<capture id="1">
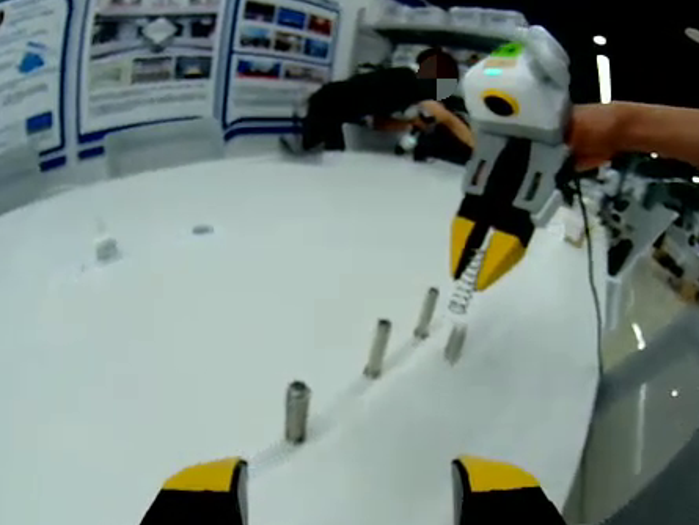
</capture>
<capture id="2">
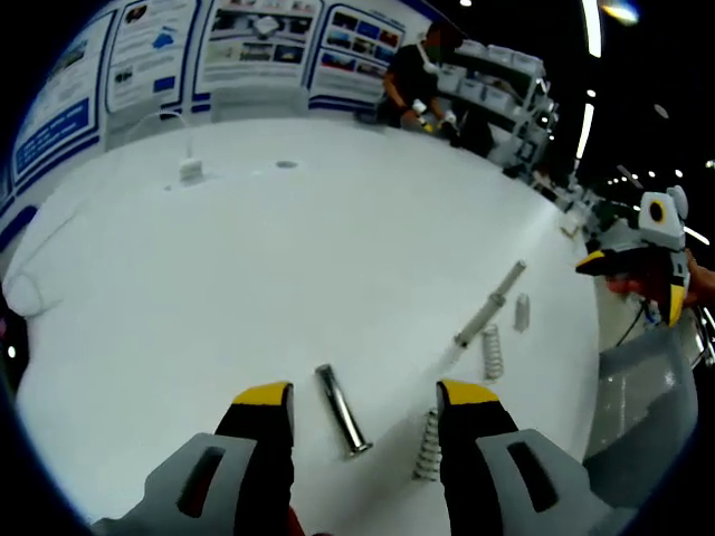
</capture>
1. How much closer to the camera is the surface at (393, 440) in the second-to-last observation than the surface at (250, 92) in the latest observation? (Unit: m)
0.412 m
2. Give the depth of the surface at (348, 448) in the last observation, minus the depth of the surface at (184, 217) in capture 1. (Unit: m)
-0.454 m
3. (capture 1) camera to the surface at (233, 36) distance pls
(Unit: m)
1.806 m
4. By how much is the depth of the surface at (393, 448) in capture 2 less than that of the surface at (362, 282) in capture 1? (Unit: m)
0.324 m
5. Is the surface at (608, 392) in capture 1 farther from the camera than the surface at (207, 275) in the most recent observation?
yes
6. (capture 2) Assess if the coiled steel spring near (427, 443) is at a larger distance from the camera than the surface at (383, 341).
no
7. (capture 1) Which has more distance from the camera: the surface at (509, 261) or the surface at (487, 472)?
the surface at (509, 261)
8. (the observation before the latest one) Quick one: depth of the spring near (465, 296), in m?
0.239 m
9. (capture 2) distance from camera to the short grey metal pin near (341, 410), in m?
0.121 m
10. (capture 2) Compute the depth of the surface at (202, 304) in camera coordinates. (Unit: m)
0.153 m
